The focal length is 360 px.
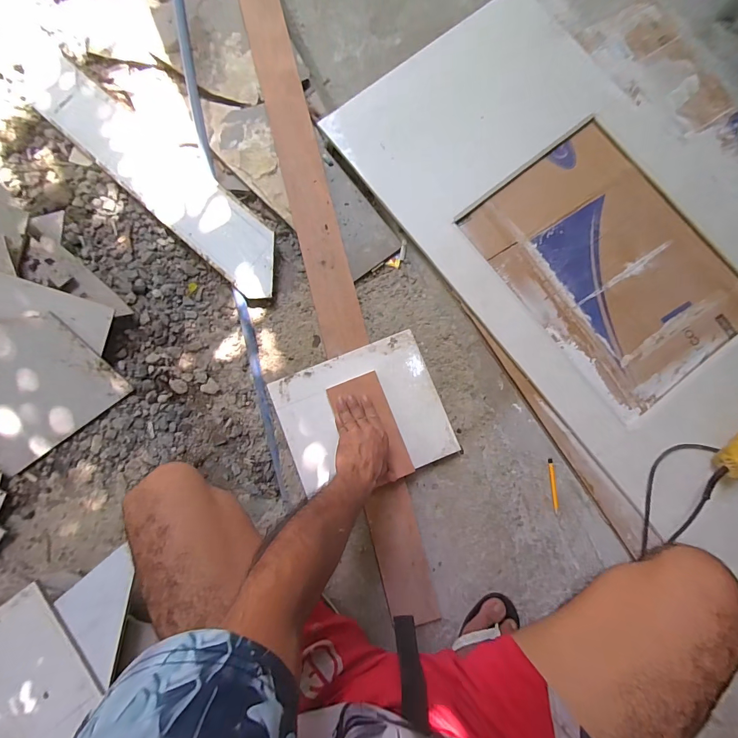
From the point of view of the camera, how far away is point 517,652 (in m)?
0.44

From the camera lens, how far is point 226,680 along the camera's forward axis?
0.655ft

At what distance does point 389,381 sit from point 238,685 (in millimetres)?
527

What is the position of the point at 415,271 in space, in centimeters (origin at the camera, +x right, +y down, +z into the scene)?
(9.8, -20.6, 76.4)

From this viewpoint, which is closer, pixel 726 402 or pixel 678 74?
pixel 726 402

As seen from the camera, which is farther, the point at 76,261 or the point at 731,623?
the point at 76,261

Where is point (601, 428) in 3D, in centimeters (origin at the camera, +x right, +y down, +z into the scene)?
(44.7, 11.5, 69.6)

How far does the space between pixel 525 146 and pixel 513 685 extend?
2.987 feet

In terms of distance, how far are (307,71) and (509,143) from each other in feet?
1.61

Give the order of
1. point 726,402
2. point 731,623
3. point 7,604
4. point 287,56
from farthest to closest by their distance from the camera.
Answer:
1. point 287,56
2. point 726,402
3. point 7,604
4. point 731,623

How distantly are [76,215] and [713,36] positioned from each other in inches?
58.90

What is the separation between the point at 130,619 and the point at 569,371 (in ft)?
2.92

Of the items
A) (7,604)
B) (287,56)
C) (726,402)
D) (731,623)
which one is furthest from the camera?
(287,56)

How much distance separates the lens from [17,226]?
0.67 metres

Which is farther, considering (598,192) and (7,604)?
(598,192)

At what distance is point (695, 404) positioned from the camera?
699 millimetres

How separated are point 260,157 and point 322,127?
14.7 cm

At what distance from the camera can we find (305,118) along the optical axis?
77.0 cm

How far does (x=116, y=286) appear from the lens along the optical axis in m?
0.77

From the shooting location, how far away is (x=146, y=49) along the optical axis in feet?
2.75

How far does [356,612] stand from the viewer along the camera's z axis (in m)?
0.66

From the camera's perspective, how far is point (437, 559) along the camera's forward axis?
0.68 m

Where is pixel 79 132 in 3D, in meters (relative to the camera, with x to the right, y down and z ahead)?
(-0.642, -0.524, 0.802)
